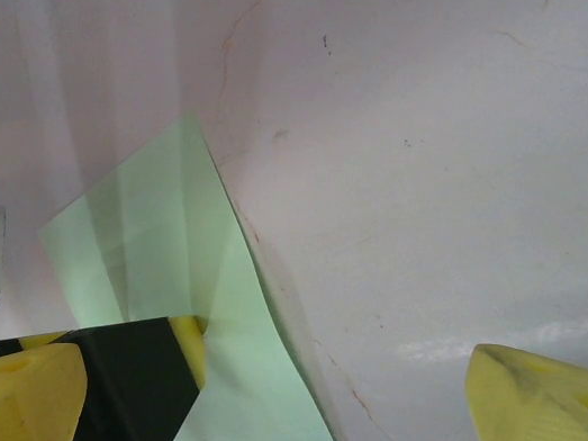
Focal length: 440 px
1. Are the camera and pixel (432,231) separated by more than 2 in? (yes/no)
Yes.
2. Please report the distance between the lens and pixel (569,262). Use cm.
About 11.9 cm.
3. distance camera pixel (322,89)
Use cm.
I'd estimate 14.5 cm.
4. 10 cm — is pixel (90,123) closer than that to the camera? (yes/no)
No.
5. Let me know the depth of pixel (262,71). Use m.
Roughly 0.156 m from the viewpoint.
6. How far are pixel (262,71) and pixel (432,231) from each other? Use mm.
About 80 mm apart.
